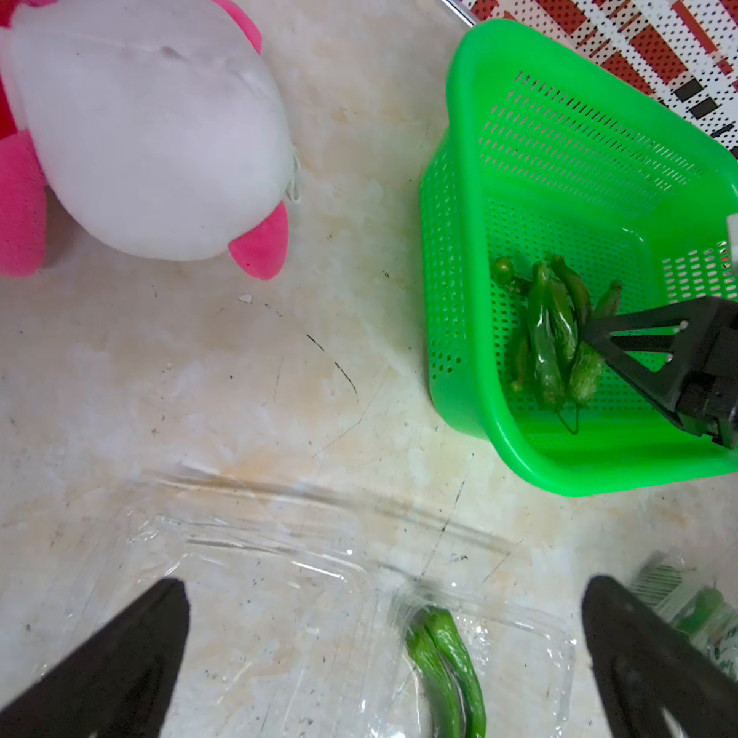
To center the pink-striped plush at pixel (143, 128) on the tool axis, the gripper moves 93 mm to the left and 92 mm up.
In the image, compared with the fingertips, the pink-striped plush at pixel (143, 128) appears higher.
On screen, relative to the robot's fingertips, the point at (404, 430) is higher.
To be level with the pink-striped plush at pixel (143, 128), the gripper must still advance 119 mm.
